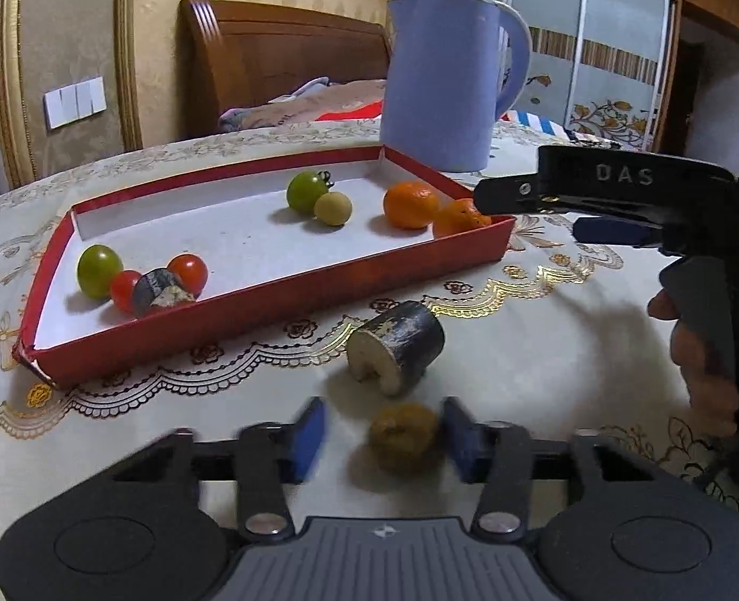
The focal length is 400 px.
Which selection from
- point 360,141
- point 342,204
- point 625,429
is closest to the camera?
point 625,429

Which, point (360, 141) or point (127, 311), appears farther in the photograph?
point (360, 141)

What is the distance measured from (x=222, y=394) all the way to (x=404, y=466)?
91mm

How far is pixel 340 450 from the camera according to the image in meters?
0.158

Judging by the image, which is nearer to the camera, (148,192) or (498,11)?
(148,192)

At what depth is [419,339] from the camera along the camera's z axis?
0.177 meters

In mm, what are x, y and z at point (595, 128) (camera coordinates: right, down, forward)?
(2009, -1562, 2906)

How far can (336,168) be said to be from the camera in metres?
0.387

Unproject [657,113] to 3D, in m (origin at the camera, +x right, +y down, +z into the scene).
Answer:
(2.530, -1.685, 2.550)

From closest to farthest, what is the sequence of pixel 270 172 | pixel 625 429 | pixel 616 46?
pixel 625 429 → pixel 270 172 → pixel 616 46

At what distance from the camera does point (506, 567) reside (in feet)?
0.154

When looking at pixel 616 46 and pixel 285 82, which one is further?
pixel 616 46

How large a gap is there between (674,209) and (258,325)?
203 mm

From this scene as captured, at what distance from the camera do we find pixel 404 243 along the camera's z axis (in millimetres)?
300

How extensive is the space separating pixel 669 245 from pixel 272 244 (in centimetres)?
25.3

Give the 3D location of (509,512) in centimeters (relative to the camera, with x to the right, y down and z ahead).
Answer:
(2.5, 3.8, 6.1)

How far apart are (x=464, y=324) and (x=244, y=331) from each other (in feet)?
0.412

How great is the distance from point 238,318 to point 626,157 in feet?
0.621

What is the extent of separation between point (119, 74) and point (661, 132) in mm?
3845

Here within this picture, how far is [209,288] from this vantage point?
0.791 ft

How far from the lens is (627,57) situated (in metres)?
2.397

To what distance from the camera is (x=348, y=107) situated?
50.76 inches

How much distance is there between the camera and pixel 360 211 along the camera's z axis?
339 mm
